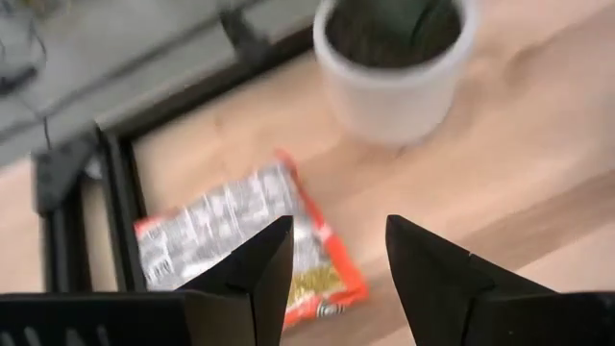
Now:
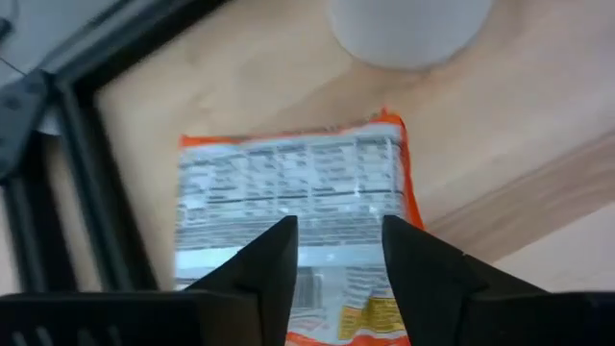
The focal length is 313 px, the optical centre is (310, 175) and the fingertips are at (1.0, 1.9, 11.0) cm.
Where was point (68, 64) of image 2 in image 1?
[117, 120]
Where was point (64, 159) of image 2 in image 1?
[100, 197]
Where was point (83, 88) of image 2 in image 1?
[125, 138]
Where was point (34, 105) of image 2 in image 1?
[83, 151]
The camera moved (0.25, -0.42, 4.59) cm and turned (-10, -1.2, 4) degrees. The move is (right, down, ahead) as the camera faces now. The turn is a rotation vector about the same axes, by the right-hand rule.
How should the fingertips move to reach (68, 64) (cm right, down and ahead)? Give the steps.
Match in image 1: (117, 120)
Lens distortion: small
Without the rotation = (117, 120) rotated by (10, 1.2, -4) degrees = (112, 77)
Shift in x = 112 - 68 = 44 px
Pixels from centre = 112 - 310 = -198 px
Depth = (focal length · move right - pixels from centre · move ahead) / shift = (313 · 0.25 - (-198) · 4.59) / 44 = (78.25 - (-908.82)) / 44 = 987.07 / 44 = 22.4 cm
Right of the camera ≈ -17.6 cm
Down from the camera ≈ -8.1 cm
Offset = (right, down, depth) - fingertips = (-17.6, -8.1, 22.4) - (1.0, 1.9, 11.0) = (-18.6, -10.0, 11.4) cm
Between the fingers? no
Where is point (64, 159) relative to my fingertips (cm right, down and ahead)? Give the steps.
Match in image 1: (100, 197)
Lens distortion: small
Without the rotation = (100, 197) rotated by (10, 1.2, -4) degrees = (110, 157)
Shift in x = 110 - 64 = 46 px
Pixels from centre = 110 - 310 = -200 px
Depth = (focal length · move right - pixels from centre · move ahead) / shift = (313 · 0.25 - (-200) · 4.59) / 46 = (78.25 - (-918)) / 46 = 996.25 / 46 = 21.7 cm
Right of the camera ≈ -17.3 cm
Down from the camera ≈ -1.2 cm
Offset = (right, down, depth) - fingertips = (-17.3, -1.2, 21.7) - (1.0, 1.9, 11.0) = (-18.3, -3.1, 10.7) cm
Between the fingers? no
